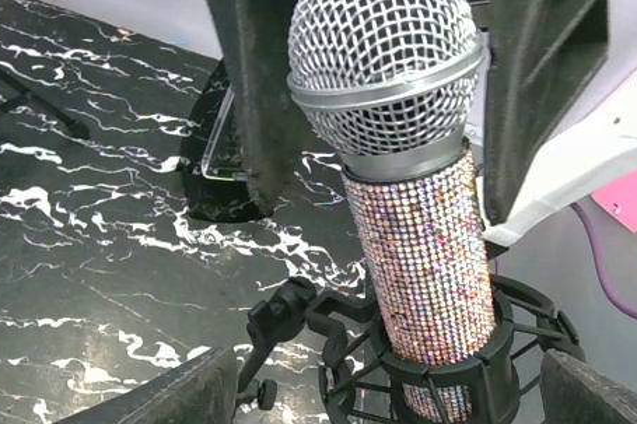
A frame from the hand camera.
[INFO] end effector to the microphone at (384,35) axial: 3.9 centimeters.
